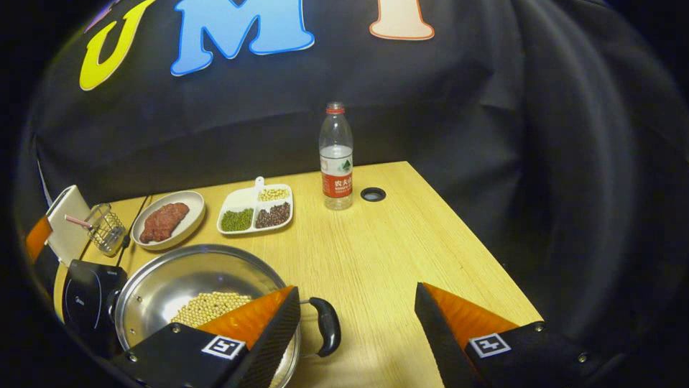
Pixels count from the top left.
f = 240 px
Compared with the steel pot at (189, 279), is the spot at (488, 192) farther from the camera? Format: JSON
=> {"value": true}
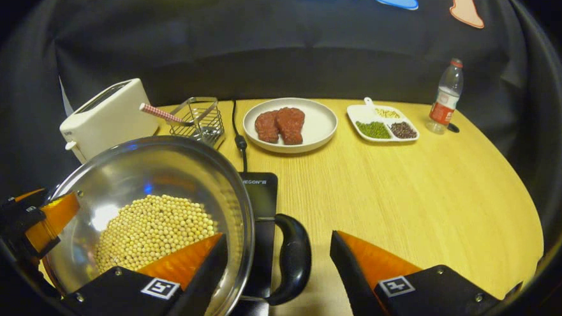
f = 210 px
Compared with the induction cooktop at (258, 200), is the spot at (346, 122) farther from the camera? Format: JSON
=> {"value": true}
